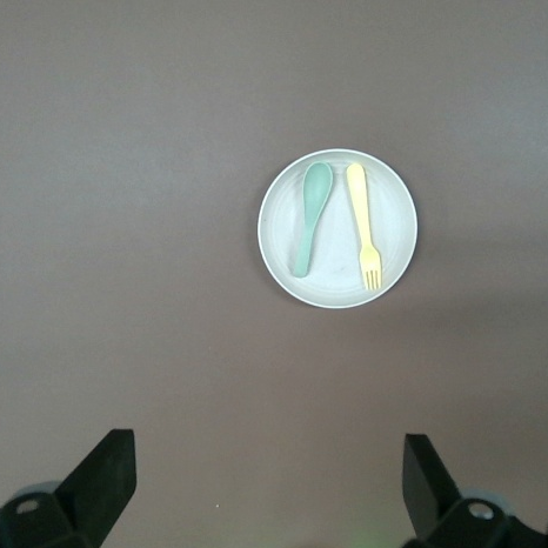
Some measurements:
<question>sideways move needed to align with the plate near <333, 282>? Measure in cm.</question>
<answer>right: 5.5 cm</answer>
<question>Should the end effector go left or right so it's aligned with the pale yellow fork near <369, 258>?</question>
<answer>right</answer>
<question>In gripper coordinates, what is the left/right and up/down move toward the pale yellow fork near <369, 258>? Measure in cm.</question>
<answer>right: 10.1 cm; up: 6.2 cm</answer>
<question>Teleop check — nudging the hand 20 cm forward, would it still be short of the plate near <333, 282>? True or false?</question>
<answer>true</answer>
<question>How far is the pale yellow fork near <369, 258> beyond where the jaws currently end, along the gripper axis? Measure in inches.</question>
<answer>17.0 in</answer>
